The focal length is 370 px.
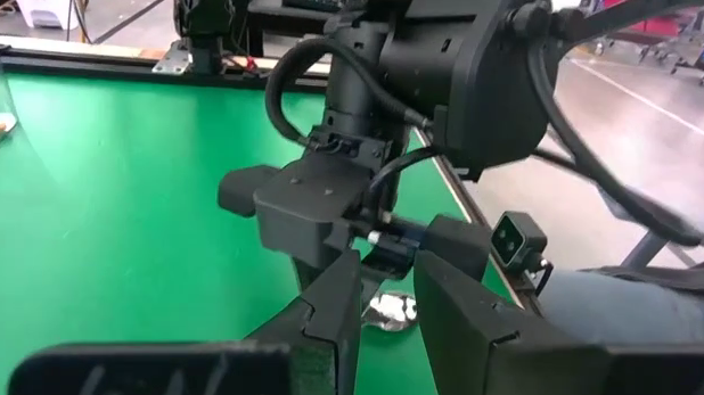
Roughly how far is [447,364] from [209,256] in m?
0.304

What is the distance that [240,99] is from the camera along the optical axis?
0.620 m

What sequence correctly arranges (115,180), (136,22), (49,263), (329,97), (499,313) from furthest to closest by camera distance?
(136,22), (115,180), (49,263), (329,97), (499,313)

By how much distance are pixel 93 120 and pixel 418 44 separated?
0.518 metres

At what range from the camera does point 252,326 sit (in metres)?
0.291

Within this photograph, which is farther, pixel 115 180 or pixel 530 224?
pixel 115 180

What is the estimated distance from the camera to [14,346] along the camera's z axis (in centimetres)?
25.4

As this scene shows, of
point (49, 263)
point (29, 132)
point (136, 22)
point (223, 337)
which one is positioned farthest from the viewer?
point (136, 22)

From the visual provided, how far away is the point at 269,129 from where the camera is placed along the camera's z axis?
0.552 metres

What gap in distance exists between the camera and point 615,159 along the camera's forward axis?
2574 mm

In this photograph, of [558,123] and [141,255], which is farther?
[141,255]

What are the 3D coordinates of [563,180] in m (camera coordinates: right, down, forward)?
(1.317, -0.107, 2.278)

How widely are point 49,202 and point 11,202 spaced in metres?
0.032

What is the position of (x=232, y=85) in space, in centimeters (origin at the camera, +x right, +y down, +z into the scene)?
(-20.9, -19.6, 64.9)

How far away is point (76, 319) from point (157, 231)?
10.4 cm

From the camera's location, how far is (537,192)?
2.111 meters

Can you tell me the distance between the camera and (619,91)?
12.600 ft

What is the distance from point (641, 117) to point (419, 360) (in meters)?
4.071

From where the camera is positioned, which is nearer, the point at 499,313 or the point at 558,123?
the point at 499,313

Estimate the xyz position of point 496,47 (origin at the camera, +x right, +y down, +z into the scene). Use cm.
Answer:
(5.6, -5.9, 14.3)

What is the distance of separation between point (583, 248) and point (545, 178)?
0.616 meters

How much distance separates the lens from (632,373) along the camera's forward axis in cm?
3.5

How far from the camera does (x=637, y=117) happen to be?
10.814ft
